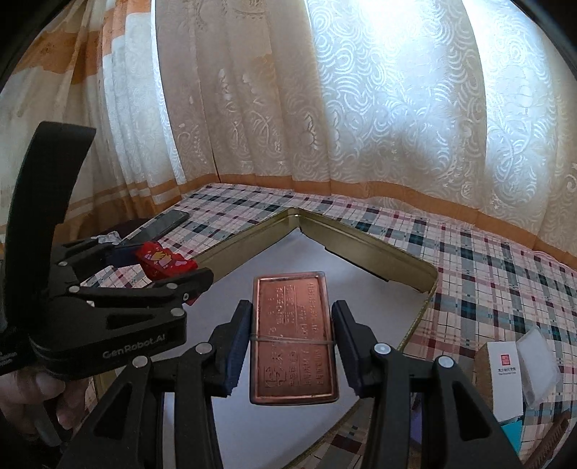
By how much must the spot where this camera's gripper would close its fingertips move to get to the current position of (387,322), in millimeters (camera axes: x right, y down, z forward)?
(87, 30, 51)

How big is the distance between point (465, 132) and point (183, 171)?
652 millimetres

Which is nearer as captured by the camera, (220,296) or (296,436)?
(296,436)

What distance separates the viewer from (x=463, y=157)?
236 mm

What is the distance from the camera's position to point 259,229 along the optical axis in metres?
0.260

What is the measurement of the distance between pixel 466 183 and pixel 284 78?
34.8 centimetres

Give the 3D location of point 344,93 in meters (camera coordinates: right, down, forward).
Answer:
(0.081, -0.237, 0.272)

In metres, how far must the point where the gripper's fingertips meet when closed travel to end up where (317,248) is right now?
0.154

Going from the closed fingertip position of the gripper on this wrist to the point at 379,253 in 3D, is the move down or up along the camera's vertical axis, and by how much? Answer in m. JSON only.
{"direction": "up", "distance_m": 0.032}

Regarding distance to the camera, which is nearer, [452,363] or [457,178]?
[452,363]

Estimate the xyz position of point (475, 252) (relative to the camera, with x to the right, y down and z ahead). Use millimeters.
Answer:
(271, 5, 243)

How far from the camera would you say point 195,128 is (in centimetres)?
45.8

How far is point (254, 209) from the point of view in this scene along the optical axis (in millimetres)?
405

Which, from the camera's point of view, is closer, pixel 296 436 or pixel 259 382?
pixel 259 382

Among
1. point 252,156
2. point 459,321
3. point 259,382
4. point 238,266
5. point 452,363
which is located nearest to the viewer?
point 452,363

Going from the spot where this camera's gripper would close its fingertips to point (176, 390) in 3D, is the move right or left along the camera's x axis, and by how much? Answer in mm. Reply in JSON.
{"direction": "left", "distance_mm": 38}

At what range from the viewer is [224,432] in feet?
0.378

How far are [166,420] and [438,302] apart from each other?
0.283 meters

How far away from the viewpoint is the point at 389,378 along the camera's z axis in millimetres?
59

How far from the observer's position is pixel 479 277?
20.6 cm

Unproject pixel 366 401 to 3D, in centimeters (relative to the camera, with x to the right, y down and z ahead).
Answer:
(5.7, 11.6, 13.1)

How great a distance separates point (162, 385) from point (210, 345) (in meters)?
0.027

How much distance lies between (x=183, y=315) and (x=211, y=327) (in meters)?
0.113

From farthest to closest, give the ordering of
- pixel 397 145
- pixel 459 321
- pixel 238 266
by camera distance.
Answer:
pixel 397 145 > pixel 238 266 > pixel 459 321

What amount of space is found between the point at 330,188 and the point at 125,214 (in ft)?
3.634

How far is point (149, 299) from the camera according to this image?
10.0 cm

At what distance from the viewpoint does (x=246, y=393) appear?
0.471 feet
